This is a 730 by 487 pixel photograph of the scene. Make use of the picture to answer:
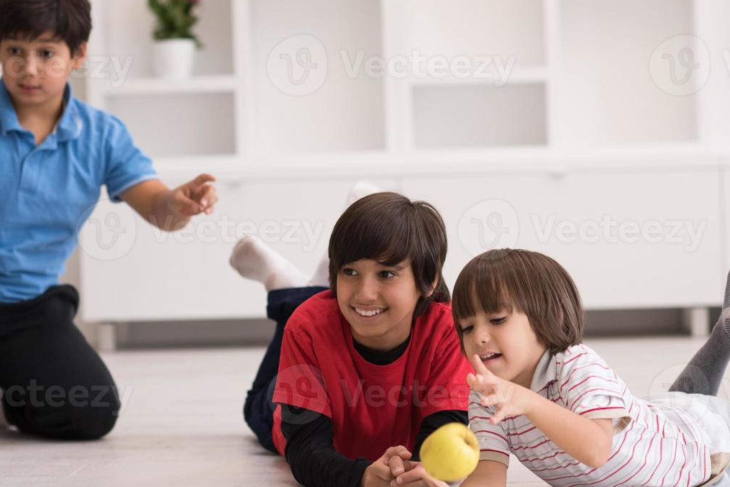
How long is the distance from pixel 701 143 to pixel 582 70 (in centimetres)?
71

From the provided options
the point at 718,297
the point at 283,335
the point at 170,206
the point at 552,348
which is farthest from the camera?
the point at 718,297

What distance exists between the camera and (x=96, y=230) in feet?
23.2

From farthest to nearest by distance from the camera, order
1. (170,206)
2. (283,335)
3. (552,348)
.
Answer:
1. (170,206)
2. (283,335)
3. (552,348)

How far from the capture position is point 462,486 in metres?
2.70

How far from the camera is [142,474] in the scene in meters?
3.32

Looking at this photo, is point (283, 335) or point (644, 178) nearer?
point (283, 335)

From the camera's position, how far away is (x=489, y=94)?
770 centimetres

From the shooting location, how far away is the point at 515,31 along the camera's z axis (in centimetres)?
766

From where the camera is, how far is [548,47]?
23.1 feet

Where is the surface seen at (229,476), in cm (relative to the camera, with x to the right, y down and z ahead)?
(-21, 36, 327)

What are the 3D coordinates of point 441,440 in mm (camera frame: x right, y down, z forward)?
(84, 217, 2363)

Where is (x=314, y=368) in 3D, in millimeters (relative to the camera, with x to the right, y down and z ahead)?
(-72, 178, 3057)

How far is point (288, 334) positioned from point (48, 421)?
3.33 ft

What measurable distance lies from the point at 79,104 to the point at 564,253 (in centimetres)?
294

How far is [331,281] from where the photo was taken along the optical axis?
10.0 feet

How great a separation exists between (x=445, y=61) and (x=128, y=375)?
216 cm

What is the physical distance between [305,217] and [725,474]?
4.23 meters

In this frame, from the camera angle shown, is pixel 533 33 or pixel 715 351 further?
pixel 533 33

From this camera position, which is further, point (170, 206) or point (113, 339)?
point (113, 339)

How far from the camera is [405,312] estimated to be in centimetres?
295

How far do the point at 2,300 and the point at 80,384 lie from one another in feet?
0.75

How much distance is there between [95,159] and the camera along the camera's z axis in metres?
4.18
